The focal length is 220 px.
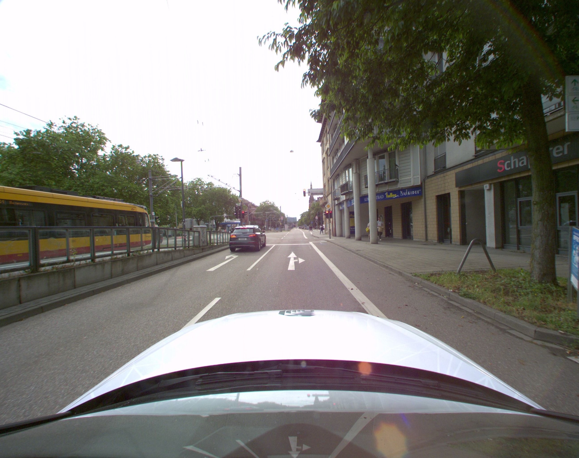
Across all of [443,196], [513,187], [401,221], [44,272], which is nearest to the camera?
[44,272]

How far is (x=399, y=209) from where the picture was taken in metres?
18.6

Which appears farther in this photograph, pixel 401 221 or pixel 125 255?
pixel 401 221

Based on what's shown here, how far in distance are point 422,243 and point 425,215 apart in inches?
91.4

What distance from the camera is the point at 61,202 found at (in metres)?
10.5

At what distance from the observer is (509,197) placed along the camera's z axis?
32.4 ft

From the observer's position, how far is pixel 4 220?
10.00m

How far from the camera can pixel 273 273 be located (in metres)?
6.96

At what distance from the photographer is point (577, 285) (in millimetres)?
2962

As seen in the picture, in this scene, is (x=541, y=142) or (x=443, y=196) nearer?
(x=541, y=142)

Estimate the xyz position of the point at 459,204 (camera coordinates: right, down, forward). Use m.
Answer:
(9.01, -1.27, 11.80)

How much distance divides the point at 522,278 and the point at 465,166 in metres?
9.27

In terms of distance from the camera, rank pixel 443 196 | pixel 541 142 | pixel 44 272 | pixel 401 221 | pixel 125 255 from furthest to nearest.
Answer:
1. pixel 401 221
2. pixel 443 196
3. pixel 125 255
4. pixel 44 272
5. pixel 541 142

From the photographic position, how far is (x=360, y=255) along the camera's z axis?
1055cm

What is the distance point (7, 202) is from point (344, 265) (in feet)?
43.8

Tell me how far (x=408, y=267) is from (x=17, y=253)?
14662mm

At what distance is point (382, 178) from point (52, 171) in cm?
5257

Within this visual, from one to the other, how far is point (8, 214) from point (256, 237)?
452 inches

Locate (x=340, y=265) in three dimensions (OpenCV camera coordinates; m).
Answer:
(1.76, 1.41, 8.12)

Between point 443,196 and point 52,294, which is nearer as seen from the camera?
point 52,294

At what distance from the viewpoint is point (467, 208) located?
38.7 ft

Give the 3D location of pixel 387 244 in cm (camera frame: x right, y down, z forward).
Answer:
(599, 107, 1383)

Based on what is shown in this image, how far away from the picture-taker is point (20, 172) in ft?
107
